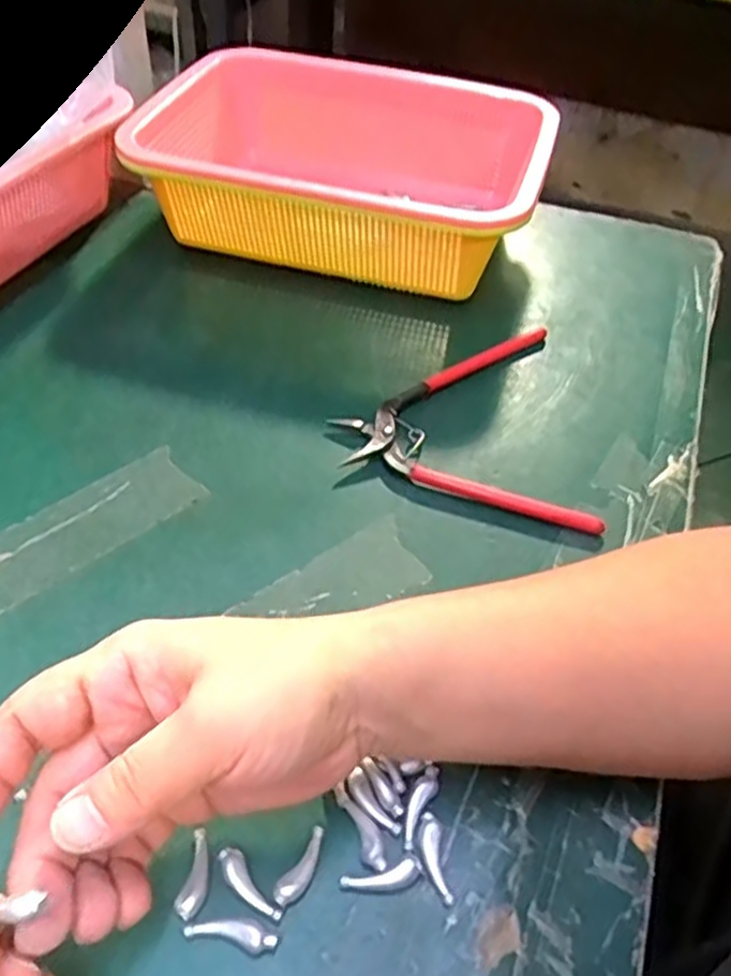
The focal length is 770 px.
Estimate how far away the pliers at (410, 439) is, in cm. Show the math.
Opposite edges: (329, 421), (604, 529)
Actual size parallel to the image plane ≈ 17.2 cm
Size in pixels = √((604 - 329)² + (529 - 421)²) = 295 px
Depth = focal length × actual size / size in pixels = 770 × 17.2 / 295 = 44.9 cm
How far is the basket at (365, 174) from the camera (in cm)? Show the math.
Opposite edges: (118, 129), (534, 210)
Actual size parallel to the image plane ≈ 29.6 cm
Size in pixels = √((534 - 118)² + (210 - 129)²) = 424 px
Depth = focal length × actual size / size in pixels = 770 × 29.6 / 424 = 53.8 cm
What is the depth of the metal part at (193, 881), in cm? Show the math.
Opposite edges: (205, 830), (181, 919)
Actual size parallel to the image plane ≈ 3.3 cm
Size in pixels = √((205 - 181)² + (919 - 830)²) = 92 px
Depth = focal length × actual size / size in pixels = 770 × 3.3 / 92 = 27.6 cm
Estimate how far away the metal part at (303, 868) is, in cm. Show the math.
Opposite edges: (324, 830), (275, 902)
Actual size parallel to the image plane ≈ 3.1 cm
Size in pixels = √((324 - 275)² + (902 - 830)²) = 87 px
Depth = focal length × actual size / size in pixels = 770 × 3.1 / 87 = 27.4 cm
